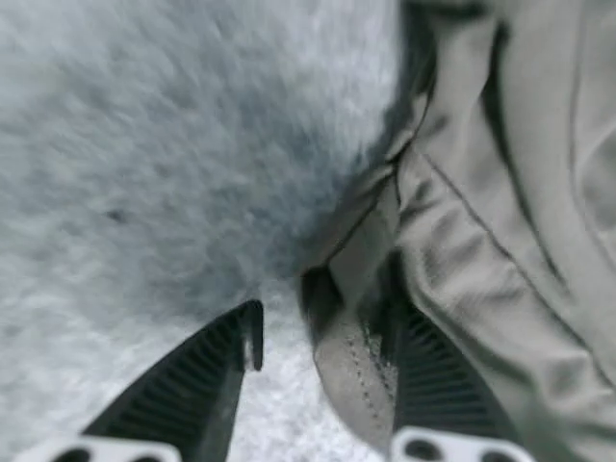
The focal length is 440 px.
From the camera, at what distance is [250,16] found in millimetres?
120

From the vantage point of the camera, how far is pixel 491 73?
0.12m

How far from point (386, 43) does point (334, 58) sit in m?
0.02

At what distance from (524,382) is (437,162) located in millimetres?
71

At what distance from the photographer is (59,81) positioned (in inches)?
4.49

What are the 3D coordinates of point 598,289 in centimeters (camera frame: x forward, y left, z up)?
(13.0, -8.8, -1.9)

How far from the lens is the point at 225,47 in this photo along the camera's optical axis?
0.392ft

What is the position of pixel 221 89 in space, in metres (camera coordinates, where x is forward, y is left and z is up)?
(0.120, 0.022, 0.037)

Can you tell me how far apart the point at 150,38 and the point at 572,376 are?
155 mm

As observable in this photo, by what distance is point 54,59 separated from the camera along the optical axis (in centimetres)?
11.4

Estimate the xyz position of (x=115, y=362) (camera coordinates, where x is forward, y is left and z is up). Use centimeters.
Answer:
(12.0, 5.1, -3.7)

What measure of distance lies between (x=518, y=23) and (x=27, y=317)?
0.508 feet

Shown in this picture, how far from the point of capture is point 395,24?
0.414 ft

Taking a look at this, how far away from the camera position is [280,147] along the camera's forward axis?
12.3 cm

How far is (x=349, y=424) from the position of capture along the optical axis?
128 millimetres

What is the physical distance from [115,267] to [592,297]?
0.451 feet

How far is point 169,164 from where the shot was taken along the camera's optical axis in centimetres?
11.9

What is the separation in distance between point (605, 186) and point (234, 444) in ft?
0.43
